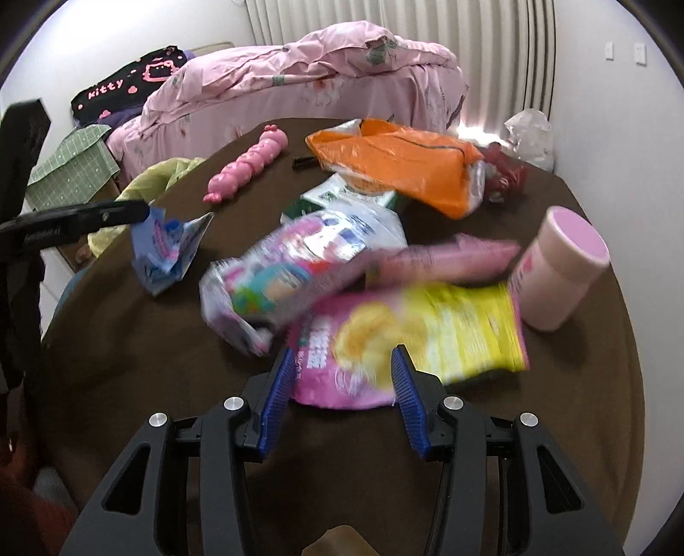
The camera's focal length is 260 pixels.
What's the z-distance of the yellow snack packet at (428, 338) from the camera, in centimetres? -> Approx. 12.1 centimetres.
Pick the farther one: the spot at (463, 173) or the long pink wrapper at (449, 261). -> The spot at (463, 173).
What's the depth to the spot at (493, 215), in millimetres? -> Approx. 218 millimetres.
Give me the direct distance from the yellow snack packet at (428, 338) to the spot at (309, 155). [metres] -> Approx. 0.266 metres.
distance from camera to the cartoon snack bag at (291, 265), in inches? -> Approx. 5.0 inches.
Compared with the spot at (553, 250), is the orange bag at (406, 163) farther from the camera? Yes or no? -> Yes.
